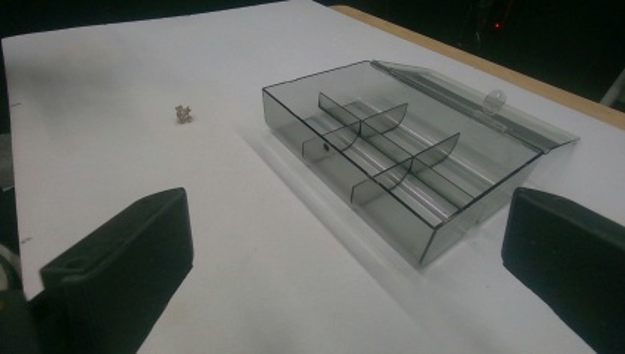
(1) Can you tell if the spot at pixel <186, 36> is more than 80 centimetres away from the camera?
[a] No
[b] Yes
Solution: [a] No
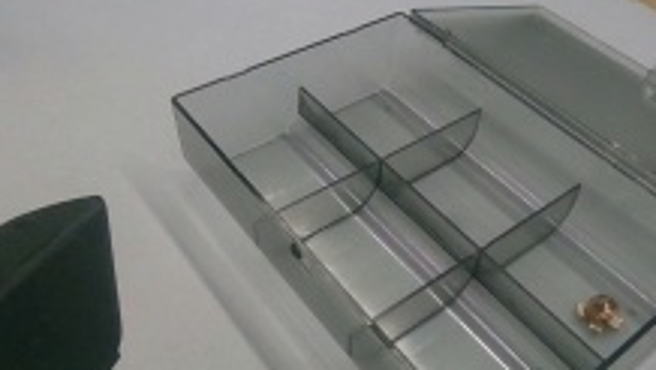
(2) Can you tell if the box seen at <299, 266> is more than 10 centimetres away from the camera?
[a] No
[b] Yes
Solution: [b] Yes
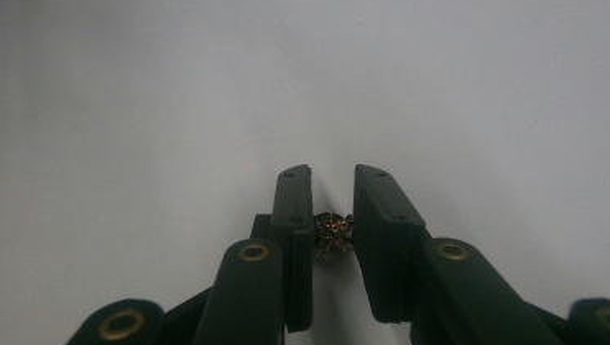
(3) Can you tell if the small brownish bead seen at <332, 232> is more than 20 centimetres away from the camera?
[a] Yes
[b] No
Solution: [b] No
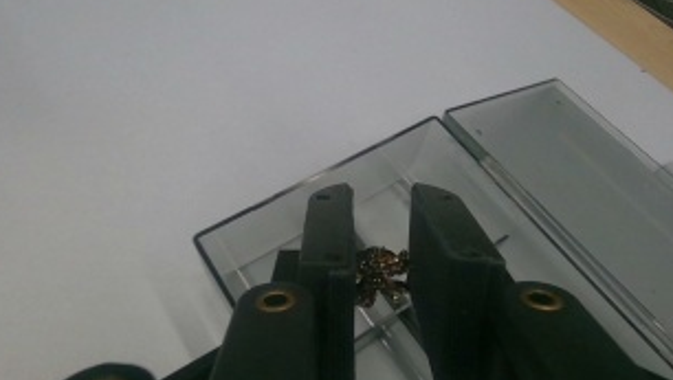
(4) Can you tell if the spot at pixel <350, 25> is more than 10 centimetres away from the camera?
[a] No
[b] Yes
Solution: [b] Yes
